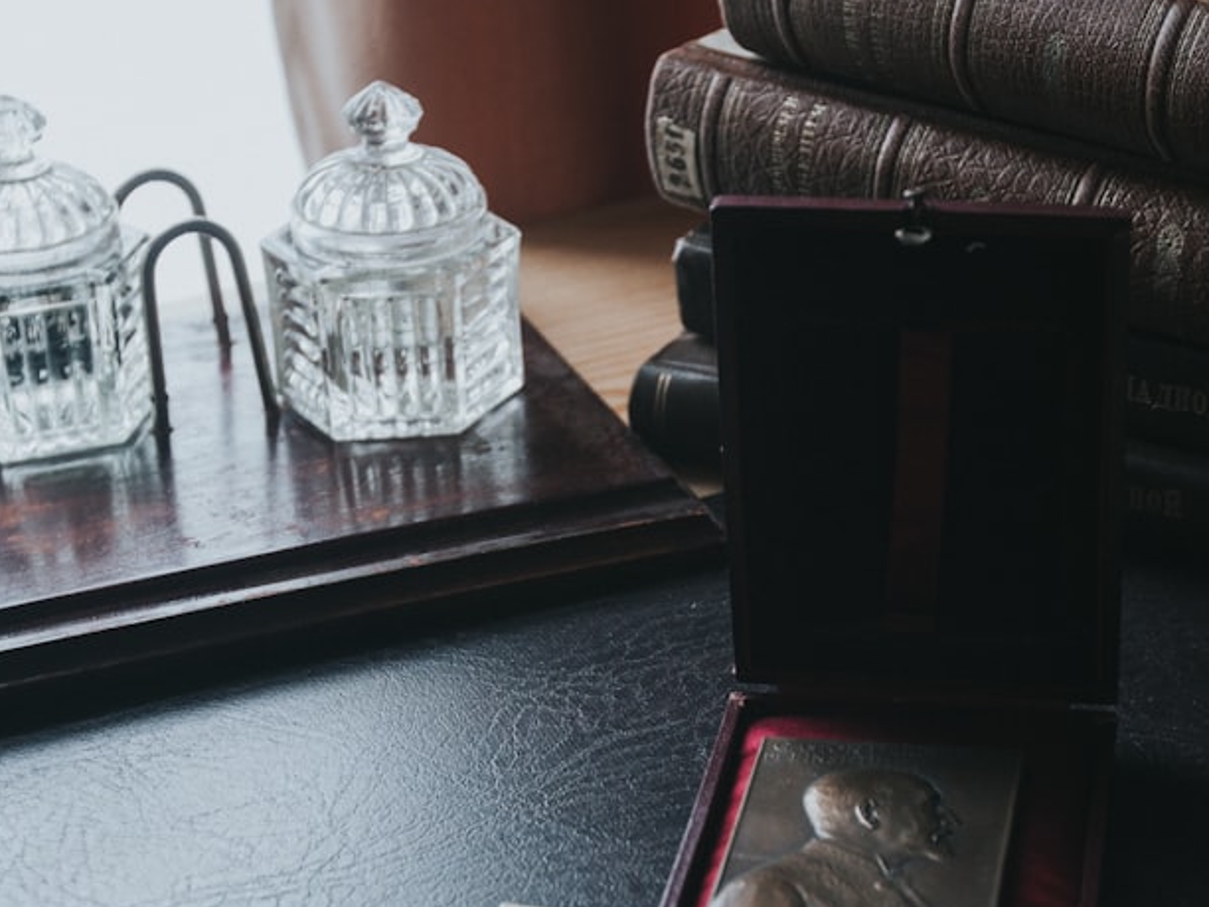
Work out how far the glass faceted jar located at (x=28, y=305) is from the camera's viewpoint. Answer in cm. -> 84.9
